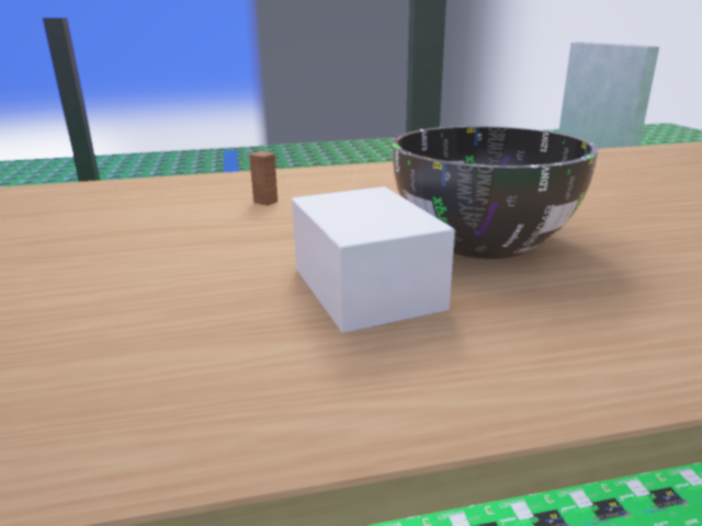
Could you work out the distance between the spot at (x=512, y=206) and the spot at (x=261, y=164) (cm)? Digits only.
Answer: 29.0
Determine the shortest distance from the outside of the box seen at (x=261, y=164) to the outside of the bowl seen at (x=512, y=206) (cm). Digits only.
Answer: 15.6
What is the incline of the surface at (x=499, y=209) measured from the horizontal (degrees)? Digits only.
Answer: 77
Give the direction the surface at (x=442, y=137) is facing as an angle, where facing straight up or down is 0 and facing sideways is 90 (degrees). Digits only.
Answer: 88
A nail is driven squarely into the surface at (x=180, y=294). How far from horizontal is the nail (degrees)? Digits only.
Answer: 90
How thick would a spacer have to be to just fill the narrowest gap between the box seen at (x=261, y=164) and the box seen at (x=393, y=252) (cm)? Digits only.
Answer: 17.4
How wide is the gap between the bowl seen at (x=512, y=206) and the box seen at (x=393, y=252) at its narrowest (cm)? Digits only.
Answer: 1.4
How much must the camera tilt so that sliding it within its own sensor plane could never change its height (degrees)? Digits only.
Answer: 66
